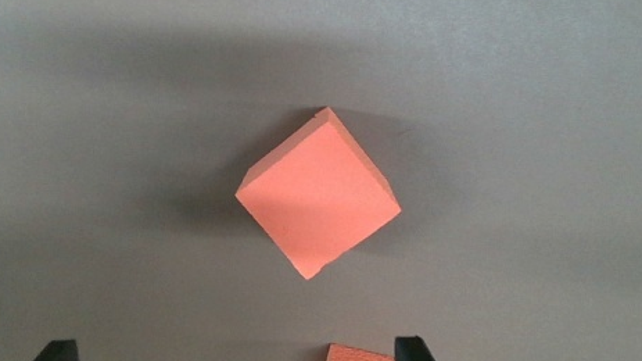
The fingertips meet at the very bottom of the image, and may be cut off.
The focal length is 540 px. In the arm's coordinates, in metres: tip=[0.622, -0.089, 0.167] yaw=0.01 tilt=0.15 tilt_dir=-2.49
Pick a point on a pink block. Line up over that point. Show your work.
Pink block: pixel (318, 196)
Spot straight below the gripper: (275, 223)
Gap right in the image ≈ 0.021 m
Gap up in the image ≈ 0.015 m
Image right, in the arm's axes = (cos(yaw), sin(yaw)) = (cos(0.01), sin(0.01)) = (1.000, 0.010)
Image up, in the arm's axes = (-sin(yaw), cos(yaw)) = (-0.010, 1.000)
Move = gap right * image right + gap up * image up = 0.021 * (1.000, 0.010) + 0.015 * (-0.010, 1.000) = (0.021, 0.015) m
Goal = tip + move = (0.622, -0.089) + (0.021, 0.015) = (0.643, -0.074) m
Length of the move = sqrt(0.021^2 + 0.015^2) = 0.026 m
Already lined up (within 0.02 m)? 0.026 >= 0.02, so no
